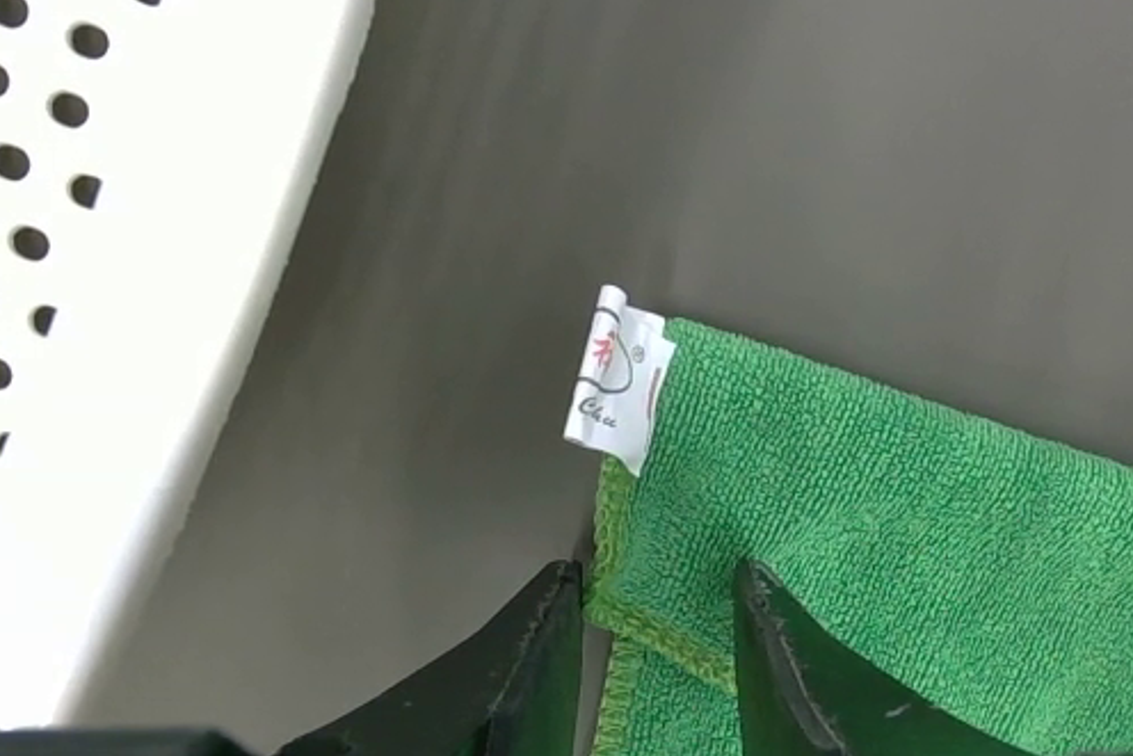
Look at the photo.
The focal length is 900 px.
Hey, how wide's the small white label @ (622, 375)? Reply in plain English.
The span of the small white label @ (622, 375) from edge to edge is 1.3 cm.

If you measured the small white label @ (622, 375) with a tape, what would you get along its longest side? Reply in plain English.
Measured end to end, the small white label @ (622, 375) is approximately 2.5 cm.

